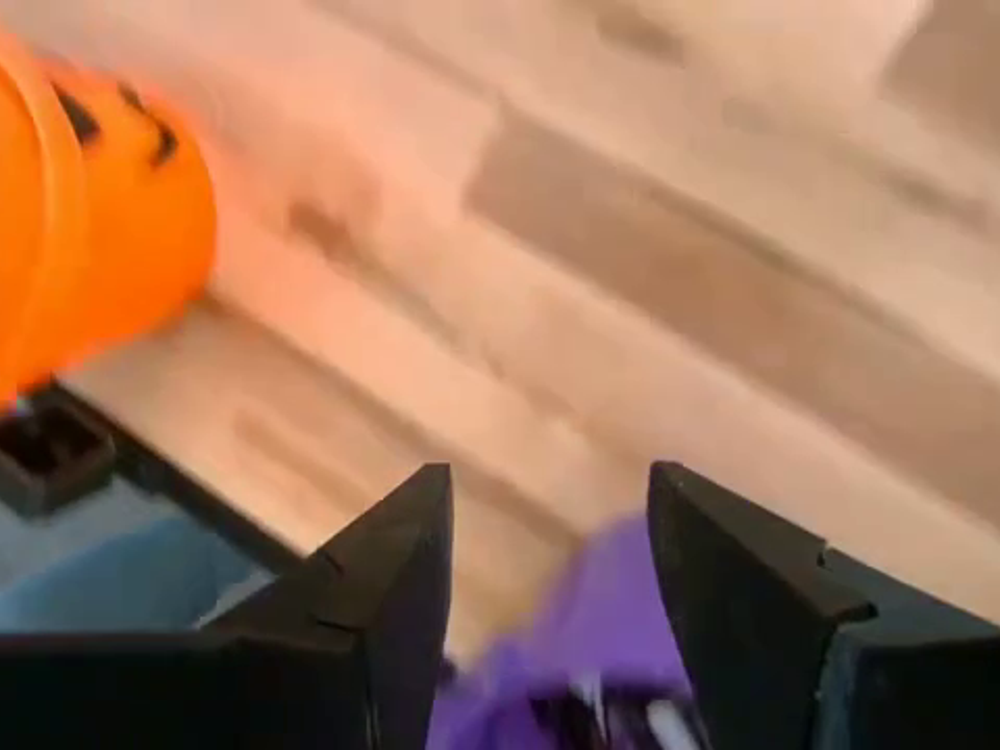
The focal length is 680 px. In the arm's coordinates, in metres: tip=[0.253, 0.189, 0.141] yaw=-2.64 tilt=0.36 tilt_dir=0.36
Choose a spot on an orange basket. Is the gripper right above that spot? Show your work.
Orange basket: at (73, 163)
Spot straight below the gripper: (669, 309)
Gap right in the image ≈ -0.174 m
Gap up in the image ≈ 0.050 m
Image right, in the arm's axes = (cos(yaw), sin(yaw)) = (cos(-2.64), sin(-2.64)) = (-0.877, -0.481)
Image up, in the arm's axes = (-sin(yaw), cos(yaw)) = (0.481, -0.877)
Move = gap right × image right + gap up × image up = -0.174 × (-0.877, -0.481) + 0.050 × (0.481, -0.877) = (0.177, 0.040) m
Goal = tip + move = (0.253, 0.189) + (0.177, 0.040) = (0.430, 0.229) m
Distance to move = √(0.177² + 0.040²) = 0.181 m
Lined up (within 0.02 m)? 0.181 ≥ 0.02, so no
